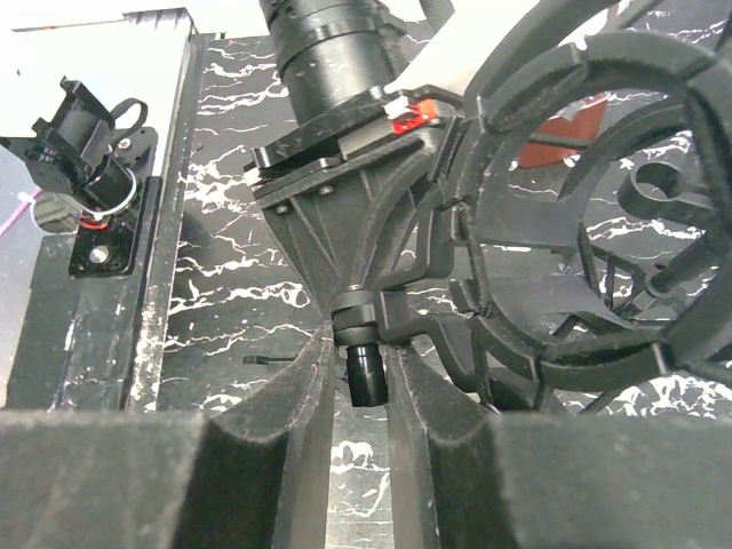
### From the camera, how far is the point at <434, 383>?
4 inches

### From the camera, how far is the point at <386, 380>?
5 inches

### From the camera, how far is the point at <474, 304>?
4 inches

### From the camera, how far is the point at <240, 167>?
21 inches

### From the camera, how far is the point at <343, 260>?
9 inches

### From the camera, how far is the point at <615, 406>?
15 inches

